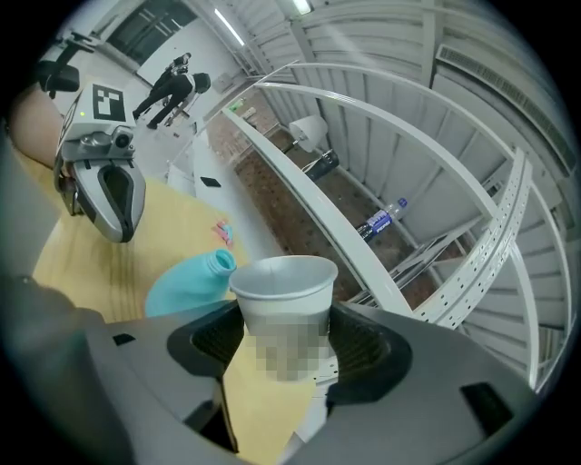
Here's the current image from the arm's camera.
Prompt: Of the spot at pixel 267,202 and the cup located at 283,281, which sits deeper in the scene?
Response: the spot at pixel 267,202

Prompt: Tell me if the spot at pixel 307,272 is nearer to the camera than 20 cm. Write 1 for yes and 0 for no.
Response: 1

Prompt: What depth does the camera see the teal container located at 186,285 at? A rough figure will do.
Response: approx. 10 cm

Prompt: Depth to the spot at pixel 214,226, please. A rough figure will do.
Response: approx. 37 cm

